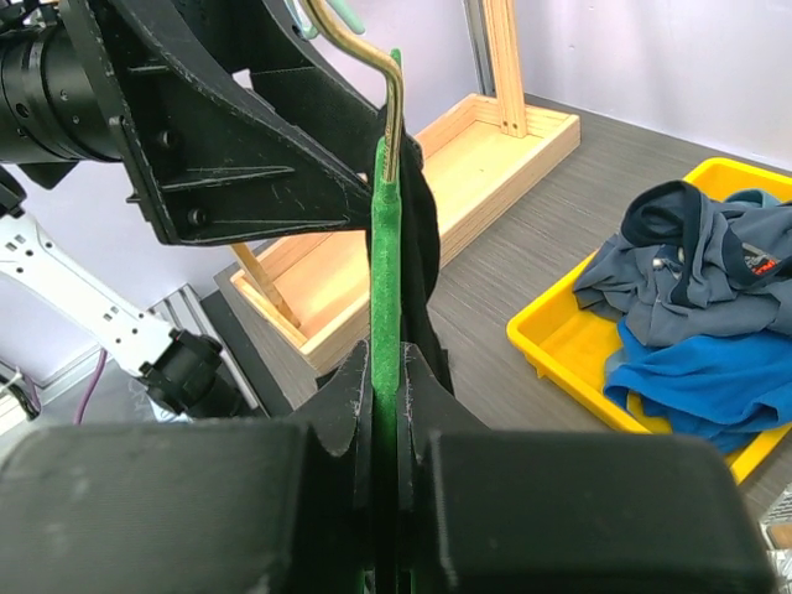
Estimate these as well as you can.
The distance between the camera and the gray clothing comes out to 470 millimeters.
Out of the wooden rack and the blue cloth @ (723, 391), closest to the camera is the blue cloth.
